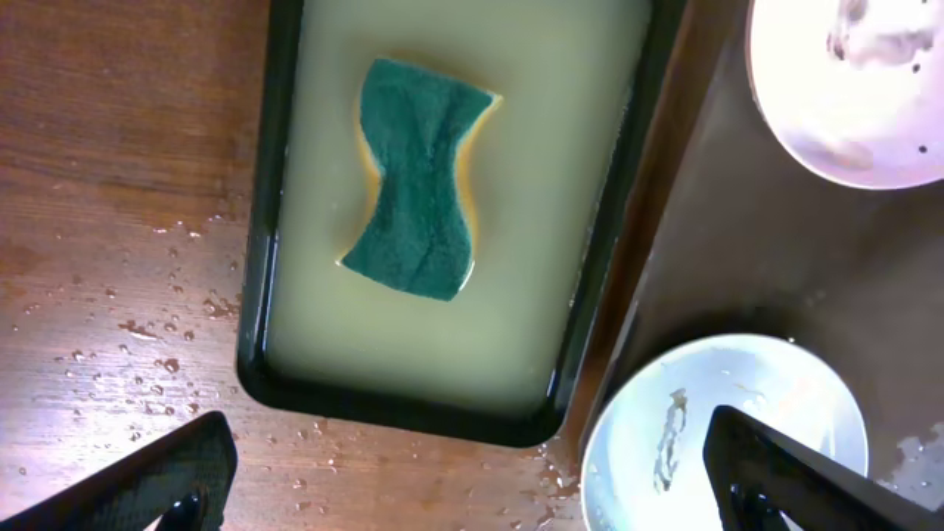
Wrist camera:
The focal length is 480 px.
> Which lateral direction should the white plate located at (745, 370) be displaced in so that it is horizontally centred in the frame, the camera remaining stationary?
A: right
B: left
B
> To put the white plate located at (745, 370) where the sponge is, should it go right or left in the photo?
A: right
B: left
B
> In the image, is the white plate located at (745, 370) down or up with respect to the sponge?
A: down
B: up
A
